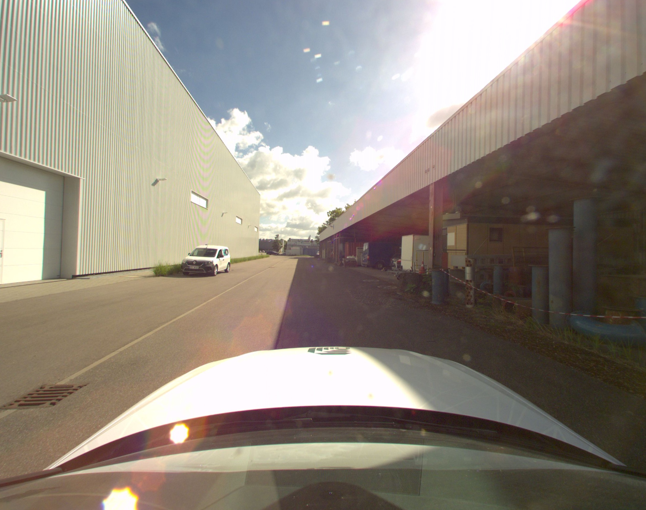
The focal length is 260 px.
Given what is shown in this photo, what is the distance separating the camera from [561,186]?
1264 cm

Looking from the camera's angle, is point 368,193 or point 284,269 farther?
point 284,269

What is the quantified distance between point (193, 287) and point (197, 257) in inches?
186

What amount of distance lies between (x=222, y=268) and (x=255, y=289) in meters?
6.91

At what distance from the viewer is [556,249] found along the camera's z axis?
4.88 m

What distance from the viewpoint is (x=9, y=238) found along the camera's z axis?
30.5ft

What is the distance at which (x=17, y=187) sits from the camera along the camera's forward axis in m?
9.52

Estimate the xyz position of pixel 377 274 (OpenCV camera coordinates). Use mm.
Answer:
(3477, 1243, 16442)

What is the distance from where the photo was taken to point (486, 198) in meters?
16.2

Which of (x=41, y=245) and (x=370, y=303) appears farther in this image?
(x=41, y=245)

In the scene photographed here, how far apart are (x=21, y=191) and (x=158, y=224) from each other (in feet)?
26.8

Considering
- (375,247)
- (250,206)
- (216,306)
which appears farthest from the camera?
(250,206)

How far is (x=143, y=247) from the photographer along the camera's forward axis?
1619 centimetres

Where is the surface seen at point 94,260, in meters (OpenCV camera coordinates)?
(-10.86, 0.27, 12.41)

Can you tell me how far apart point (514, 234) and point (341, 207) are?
6240 cm

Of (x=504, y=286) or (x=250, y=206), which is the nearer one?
(x=504, y=286)

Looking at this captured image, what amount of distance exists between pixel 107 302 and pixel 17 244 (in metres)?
5.69

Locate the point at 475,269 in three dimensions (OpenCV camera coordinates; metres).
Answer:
(4.52, 0.42, 7.60)

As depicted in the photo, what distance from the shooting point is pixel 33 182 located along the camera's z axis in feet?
33.0

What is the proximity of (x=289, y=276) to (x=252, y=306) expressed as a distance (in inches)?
332

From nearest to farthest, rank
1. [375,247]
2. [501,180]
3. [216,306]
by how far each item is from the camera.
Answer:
1. [216,306]
2. [501,180]
3. [375,247]

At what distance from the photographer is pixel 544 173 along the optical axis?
11362 millimetres

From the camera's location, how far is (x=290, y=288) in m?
10.7
